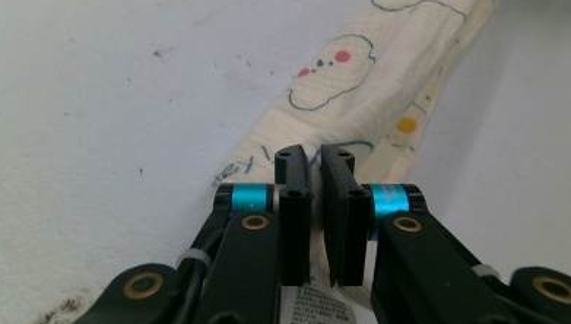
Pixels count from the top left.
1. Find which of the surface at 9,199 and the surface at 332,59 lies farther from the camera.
The surface at 332,59 is more distant.
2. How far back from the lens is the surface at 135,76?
189mm.
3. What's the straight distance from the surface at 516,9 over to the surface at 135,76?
The distance is about 307mm.
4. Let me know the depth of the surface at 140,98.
Around 180mm.
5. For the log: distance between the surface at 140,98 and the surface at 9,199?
roughly 78mm
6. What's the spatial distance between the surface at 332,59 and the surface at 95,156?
I'd say 138mm.
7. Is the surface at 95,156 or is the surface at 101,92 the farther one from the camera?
The surface at 101,92 is further.
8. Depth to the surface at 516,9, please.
The surface at 516,9 sits about 267mm away.
